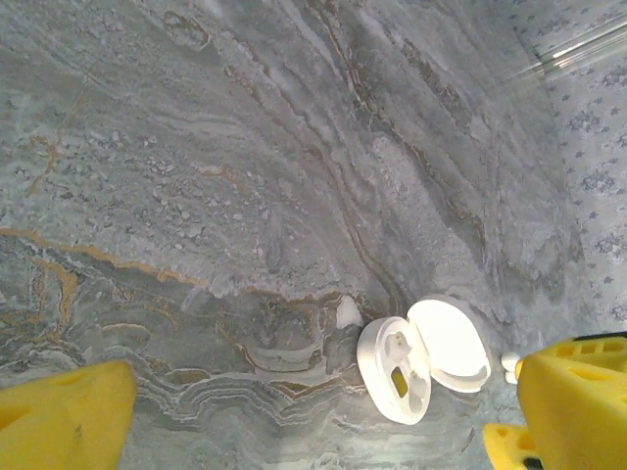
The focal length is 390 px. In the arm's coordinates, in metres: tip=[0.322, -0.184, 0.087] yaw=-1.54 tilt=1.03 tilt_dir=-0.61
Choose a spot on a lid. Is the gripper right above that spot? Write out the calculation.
Lid: at (436, 343)
Going straight down, the gripper lands at: (186, 372)
Gap right in the image: about 0.143 m
Gap up in the image: about 0.014 m
Image right, in the arm's axes = (cos(yaw), sin(yaw)) = (cos(-1.54), sin(-1.54)) = (0.031, -1.000)
Image up, in the arm's axes = (-sin(yaw), cos(yaw)) = (1.000, 0.031)
Move = gap right * image right + gap up * image up = 0.143 * (0.031, -1.000) + 0.014 * (1.000, 0.031) = (0.018, -0.143) m
Goal = tip + move = (0.322, -0.184) + (0.018, -0.143) = (0.340, -0.327) m
Distance to move = sqrt(0.018^2 + (-0.143)^2) = 0.144 m
Lined up (within 0.02 m)? 0.144 >= 0.02, so no
